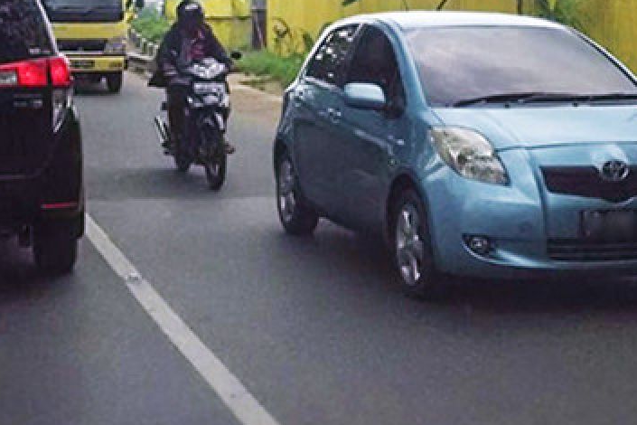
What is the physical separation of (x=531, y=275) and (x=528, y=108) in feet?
3.59

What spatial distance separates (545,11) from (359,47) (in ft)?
44.6

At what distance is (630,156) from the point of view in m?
7.54

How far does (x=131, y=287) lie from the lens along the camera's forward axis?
28.1 ft

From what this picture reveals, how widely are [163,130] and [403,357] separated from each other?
26.3 feet

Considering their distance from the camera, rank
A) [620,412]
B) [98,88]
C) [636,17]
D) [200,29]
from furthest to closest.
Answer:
[98,88] → [636,17] → [200,29] → [620,412]

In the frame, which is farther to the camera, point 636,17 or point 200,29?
point 636,17

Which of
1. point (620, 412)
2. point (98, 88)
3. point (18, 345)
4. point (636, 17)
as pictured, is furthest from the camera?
point (98, 88)

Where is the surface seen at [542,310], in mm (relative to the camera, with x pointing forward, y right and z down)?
(7702, 1160, 508)

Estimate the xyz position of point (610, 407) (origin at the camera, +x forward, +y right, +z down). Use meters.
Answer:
(5.84, 1.15, 0.77)

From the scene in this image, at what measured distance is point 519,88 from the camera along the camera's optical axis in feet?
27.5

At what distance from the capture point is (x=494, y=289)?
8.28 meters

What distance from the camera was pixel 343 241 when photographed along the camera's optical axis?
1025cm

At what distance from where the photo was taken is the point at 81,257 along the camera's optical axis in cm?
957

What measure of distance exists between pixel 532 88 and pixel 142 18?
2006 inches

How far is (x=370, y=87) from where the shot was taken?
8558 millimetres

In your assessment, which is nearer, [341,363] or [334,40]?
[341,363]

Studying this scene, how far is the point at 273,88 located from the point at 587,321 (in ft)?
70.1

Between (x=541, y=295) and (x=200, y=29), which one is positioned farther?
(x=200, y=29)

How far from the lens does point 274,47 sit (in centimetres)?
3600

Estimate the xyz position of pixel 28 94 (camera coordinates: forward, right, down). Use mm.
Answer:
(7927, -1525, -621)

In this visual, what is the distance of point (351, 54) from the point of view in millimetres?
9552

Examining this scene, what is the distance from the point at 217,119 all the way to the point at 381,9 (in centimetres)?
1610
